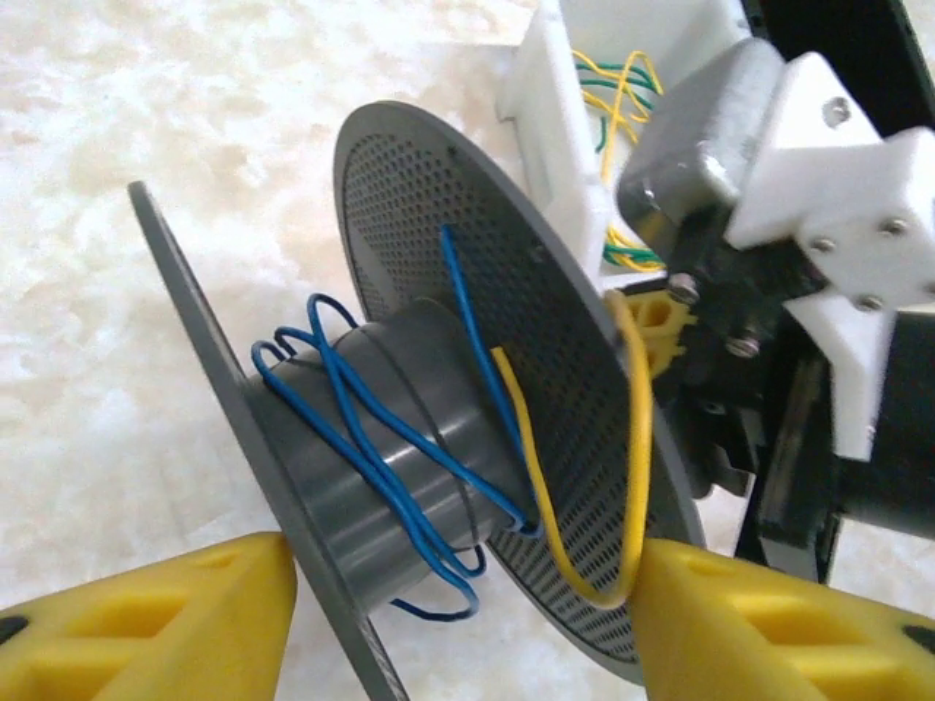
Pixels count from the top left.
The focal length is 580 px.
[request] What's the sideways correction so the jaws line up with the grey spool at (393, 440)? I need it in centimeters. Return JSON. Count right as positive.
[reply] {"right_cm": -1.5}
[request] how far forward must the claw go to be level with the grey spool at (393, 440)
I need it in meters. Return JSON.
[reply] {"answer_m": 0.038}
